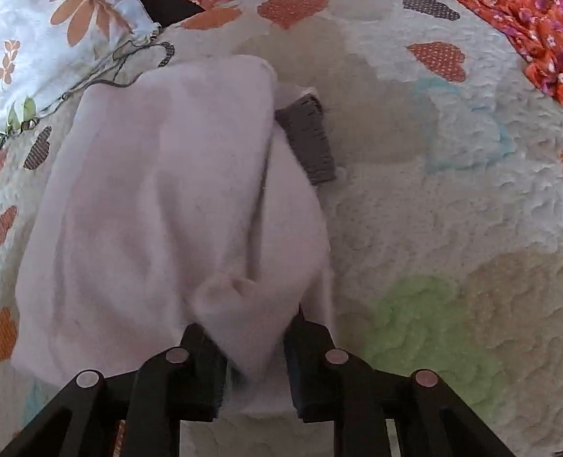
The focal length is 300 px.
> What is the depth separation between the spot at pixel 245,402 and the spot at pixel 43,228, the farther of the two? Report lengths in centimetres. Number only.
3.8
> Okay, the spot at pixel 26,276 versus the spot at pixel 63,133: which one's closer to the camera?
spot at pixel 26,276
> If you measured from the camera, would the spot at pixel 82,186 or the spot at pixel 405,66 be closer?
spot at pixel 82,186
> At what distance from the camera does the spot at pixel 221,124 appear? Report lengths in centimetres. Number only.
16.4
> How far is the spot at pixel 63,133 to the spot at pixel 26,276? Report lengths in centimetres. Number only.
25.8
